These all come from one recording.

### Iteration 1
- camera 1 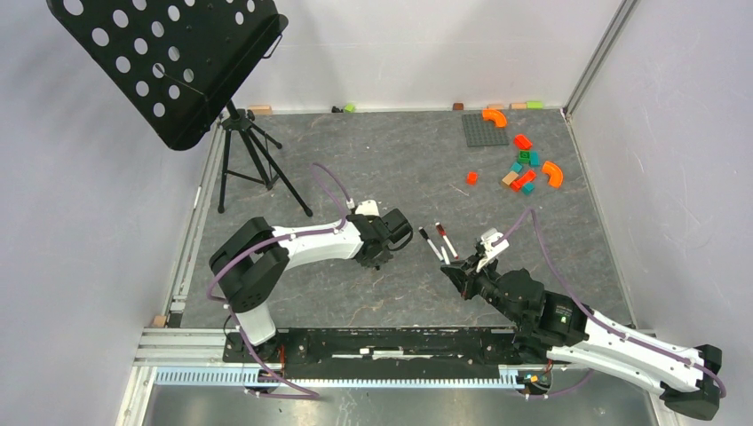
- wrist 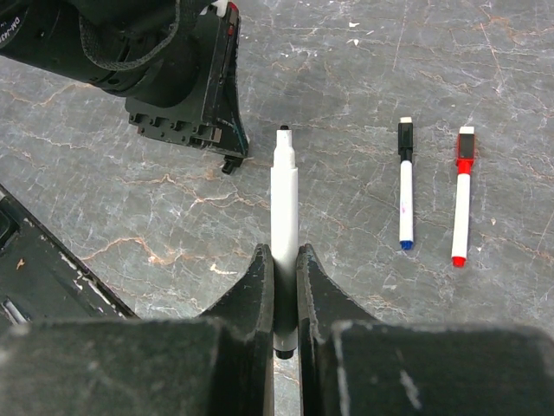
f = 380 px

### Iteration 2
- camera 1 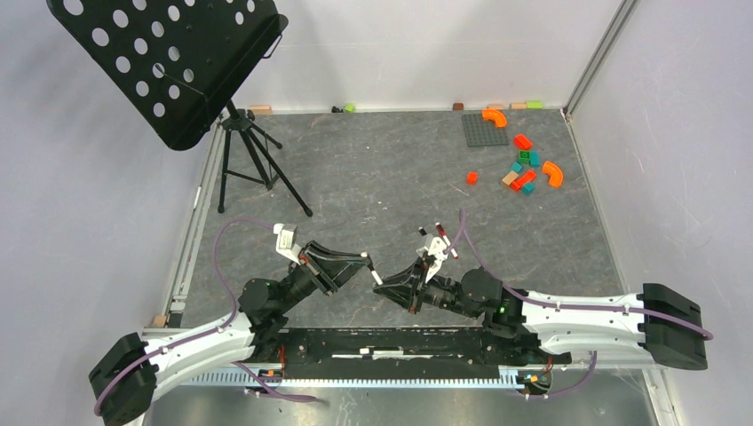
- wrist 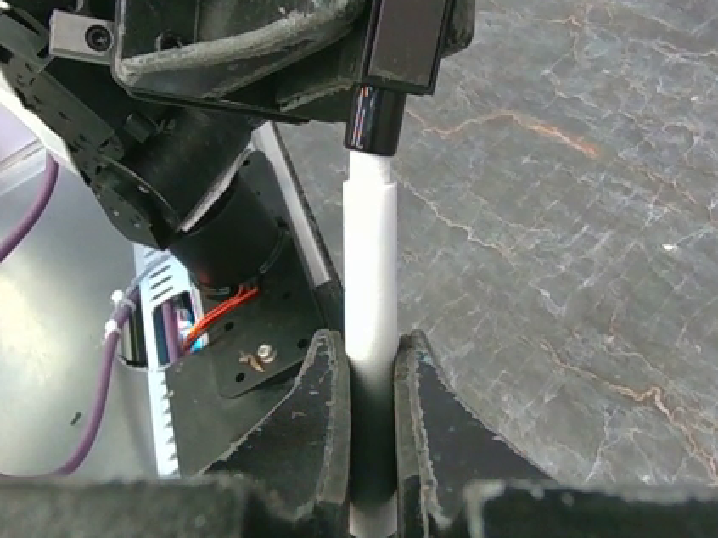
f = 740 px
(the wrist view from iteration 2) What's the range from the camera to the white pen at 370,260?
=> 5 inches
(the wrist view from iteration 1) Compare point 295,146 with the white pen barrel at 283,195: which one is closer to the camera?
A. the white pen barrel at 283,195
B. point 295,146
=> A
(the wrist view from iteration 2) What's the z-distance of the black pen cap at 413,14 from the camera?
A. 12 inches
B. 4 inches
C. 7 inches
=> B
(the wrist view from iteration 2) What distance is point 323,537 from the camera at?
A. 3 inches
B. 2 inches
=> B
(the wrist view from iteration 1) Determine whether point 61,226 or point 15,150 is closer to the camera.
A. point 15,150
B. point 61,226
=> B
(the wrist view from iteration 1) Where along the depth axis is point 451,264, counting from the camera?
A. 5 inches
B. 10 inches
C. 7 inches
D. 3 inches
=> B
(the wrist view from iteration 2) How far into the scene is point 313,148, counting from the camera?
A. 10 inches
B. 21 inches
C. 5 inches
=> B
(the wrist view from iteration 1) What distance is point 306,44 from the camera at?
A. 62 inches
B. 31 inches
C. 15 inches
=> C
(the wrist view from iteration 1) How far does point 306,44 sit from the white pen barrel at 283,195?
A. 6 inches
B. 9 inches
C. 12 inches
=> C
